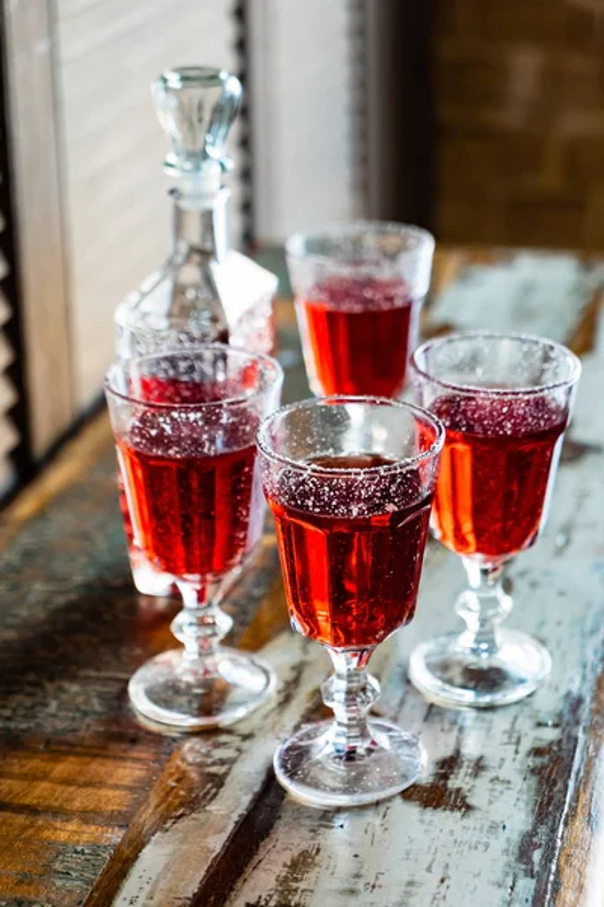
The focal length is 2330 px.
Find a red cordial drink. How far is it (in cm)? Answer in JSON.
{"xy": [352, 560], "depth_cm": 92.1}
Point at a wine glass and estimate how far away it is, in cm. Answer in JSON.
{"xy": [349, 575], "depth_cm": 92.4}
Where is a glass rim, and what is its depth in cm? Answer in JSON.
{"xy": [352, 470], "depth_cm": 90.7}
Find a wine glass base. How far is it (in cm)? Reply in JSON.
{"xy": [349, 774], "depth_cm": 95.6}
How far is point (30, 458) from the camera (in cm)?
137.2
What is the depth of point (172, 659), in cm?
104.7
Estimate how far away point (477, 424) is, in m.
0.995
